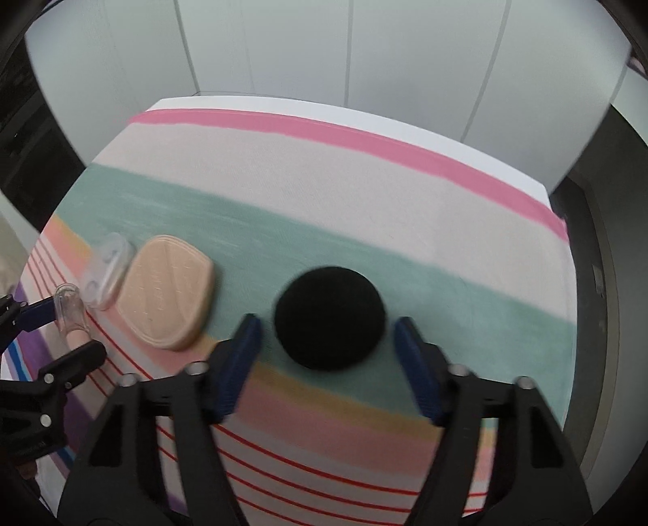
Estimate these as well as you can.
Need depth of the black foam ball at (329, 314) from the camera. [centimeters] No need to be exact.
11 cm
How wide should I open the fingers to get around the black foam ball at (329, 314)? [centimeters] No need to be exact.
5 cm
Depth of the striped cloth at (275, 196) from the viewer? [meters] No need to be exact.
0.16 m
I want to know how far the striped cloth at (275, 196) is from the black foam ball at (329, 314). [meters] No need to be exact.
0.09 m
